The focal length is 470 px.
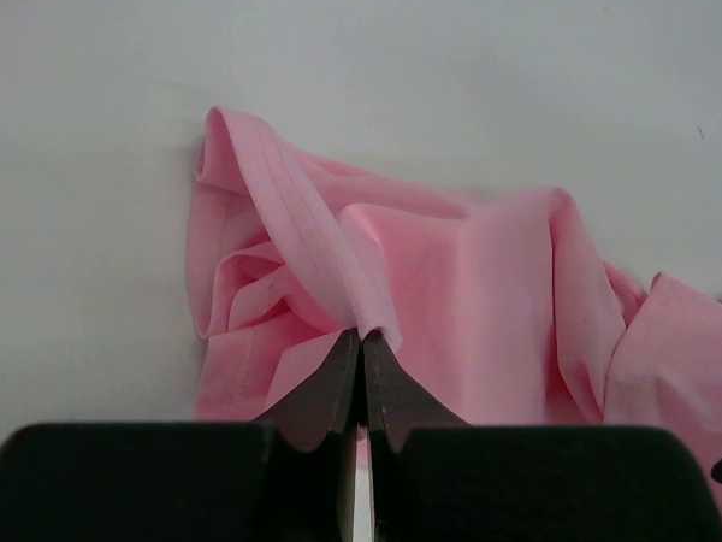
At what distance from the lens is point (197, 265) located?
0.716 ft

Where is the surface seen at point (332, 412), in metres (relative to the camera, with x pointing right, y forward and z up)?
(-0.005, 0.082, -0.025)

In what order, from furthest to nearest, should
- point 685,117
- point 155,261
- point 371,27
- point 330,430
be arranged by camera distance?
point 685,117 > point 371,27 > point 155,261 > point 330,430

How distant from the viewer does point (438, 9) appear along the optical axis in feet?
1.106

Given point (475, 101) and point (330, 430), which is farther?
point (475, 101)

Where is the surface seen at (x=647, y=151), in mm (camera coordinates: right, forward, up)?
(228, 372, 95)

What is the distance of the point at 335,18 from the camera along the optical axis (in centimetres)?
30.0

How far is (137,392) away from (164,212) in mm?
83

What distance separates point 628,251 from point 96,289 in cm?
33.0

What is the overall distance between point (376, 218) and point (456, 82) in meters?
0.161

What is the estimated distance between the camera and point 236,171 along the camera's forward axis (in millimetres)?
220

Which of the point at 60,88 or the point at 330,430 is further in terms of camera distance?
the point at 60,88

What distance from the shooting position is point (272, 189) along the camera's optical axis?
0.180 meters

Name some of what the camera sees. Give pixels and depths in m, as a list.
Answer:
- light pink t-shirt (485, 289): 0.232 m

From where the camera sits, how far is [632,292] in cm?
29.2

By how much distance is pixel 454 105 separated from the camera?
1.024ft

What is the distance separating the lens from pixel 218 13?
27.1 cm

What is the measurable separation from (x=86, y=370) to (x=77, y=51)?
0.157 meters
